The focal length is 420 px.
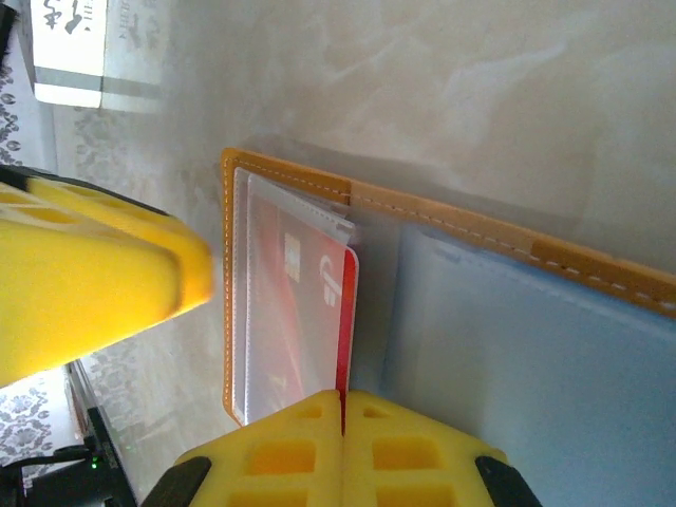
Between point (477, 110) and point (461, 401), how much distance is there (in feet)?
0.181

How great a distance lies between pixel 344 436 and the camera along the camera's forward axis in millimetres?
70

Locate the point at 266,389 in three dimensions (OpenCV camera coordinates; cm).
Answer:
(-2.4, 4.5, 14.1)

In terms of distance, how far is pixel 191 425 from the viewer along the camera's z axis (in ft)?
0.712

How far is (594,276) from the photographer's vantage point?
0.062 metres

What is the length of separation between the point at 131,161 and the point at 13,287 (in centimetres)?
20.2

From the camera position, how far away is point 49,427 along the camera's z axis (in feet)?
2.173

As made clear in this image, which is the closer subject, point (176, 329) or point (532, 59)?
point (532, 59)

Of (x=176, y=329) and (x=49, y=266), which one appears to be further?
(x=176, y=329)

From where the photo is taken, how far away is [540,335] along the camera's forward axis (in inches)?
2.63

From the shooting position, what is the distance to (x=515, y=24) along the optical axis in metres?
0.068

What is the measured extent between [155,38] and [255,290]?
14.9cm

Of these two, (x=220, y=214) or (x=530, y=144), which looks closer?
(x=530, y=144)

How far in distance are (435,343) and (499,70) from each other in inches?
2.05

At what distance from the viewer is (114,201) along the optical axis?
0.128m

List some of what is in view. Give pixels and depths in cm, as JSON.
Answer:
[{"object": "open orange bifold card holder", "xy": [475, 226], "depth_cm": 7.7}, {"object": "worktop", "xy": [475, 86], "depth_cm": 7.5}]

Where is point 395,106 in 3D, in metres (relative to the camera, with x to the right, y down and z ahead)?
(0.012, -0.033, 0.090)

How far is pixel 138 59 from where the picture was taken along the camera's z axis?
0.745 ft
